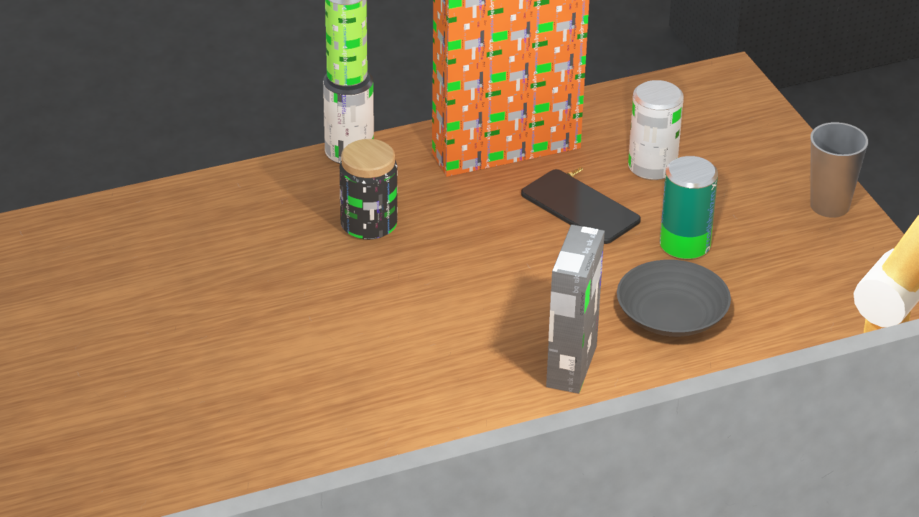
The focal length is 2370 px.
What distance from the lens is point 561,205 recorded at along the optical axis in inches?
122.36

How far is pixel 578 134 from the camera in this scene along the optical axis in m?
3.204

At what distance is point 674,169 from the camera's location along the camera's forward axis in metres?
2.982

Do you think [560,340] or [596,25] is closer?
[560,340]

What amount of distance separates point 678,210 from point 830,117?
1791mm

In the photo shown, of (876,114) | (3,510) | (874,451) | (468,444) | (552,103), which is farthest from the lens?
(876,114)

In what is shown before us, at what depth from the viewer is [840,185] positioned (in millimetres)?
3069

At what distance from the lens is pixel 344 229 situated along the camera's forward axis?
3060 millimetres

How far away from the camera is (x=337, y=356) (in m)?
2.878

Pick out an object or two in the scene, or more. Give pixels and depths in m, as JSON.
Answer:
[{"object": "cup", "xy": [835, 166], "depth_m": 3.047}, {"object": "can", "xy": [347, 115], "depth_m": 3.127}]

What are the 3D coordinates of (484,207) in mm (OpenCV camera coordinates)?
(34, -68, 3115)

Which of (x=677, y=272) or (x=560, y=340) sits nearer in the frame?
(x=560, y=340)

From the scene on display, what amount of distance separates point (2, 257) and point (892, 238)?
45.13 inches

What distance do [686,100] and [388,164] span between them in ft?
1.724

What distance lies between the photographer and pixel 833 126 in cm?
309.0

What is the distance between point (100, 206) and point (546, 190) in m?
0.586

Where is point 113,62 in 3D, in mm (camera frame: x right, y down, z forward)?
(-703, -398, 4816)

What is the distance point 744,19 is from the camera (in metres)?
4.628
